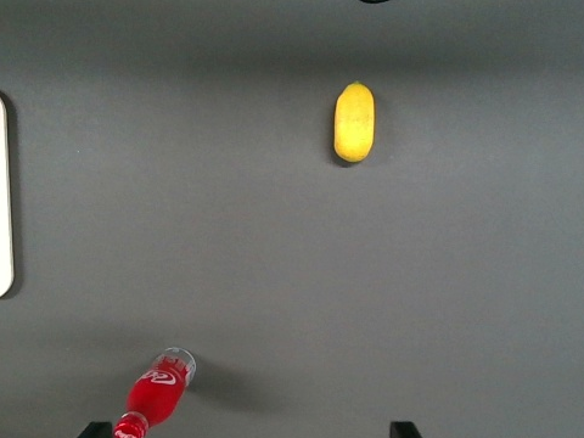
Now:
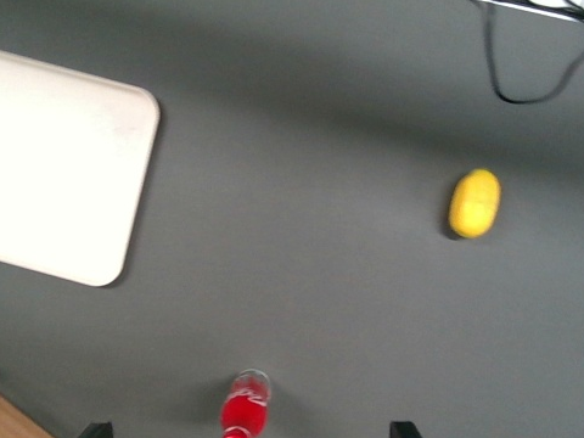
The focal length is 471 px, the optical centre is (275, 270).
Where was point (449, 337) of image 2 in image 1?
[365, 270]
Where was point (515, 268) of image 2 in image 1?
[418, 182]
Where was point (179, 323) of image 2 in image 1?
[86, 317]
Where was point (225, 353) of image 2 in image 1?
[140, 337]
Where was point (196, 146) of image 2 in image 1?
[54, 131]
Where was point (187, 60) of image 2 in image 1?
[20, 41]
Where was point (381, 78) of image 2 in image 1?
[227, 10]
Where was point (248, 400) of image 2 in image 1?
[151, 382]
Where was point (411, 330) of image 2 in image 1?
[324, 271]
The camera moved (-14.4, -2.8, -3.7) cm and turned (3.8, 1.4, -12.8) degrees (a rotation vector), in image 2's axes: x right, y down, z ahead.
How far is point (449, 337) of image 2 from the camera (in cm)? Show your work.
Same point in image 1: (365, 270)
Lens distortion: small
With the camera's turn undone = (365, 270) rotated by (-3.8, -1.4, 12.8) degrees = (348, 320)
Disparity in x = 348 - 449 = -101 px
Pixels from centre = 348 - 275 = 73 px
Depth = (focal length * move right - pixels from centre * move ahead) / disparity = (471 * (-14.4) - 73 * (-3.7)) / (-101) = (-6782.4 - (-270.1)) / (-101) = -6512.3 / (-101) = 64.5 cm
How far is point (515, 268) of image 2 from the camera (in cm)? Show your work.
Same point in image 1: (418, 182)
Lens distortion: small
With the camera's turn undone = (418, 182) rotated by (-3.8, -1.4, 12.8) degrees = (417, 246)
Disparity in x = 417 - 515 = -98 px
Pixels from centre = 417 - 275 = 142 px
Depth = (focal length * move right - pixels from centre * move ahead) / disparity = (471 * (-14.4) - 142 * (-3.7)) / (-98) = (-6782.4 - (-525.4)) / (-98) = -6257 / (-98) = 63.8 cm
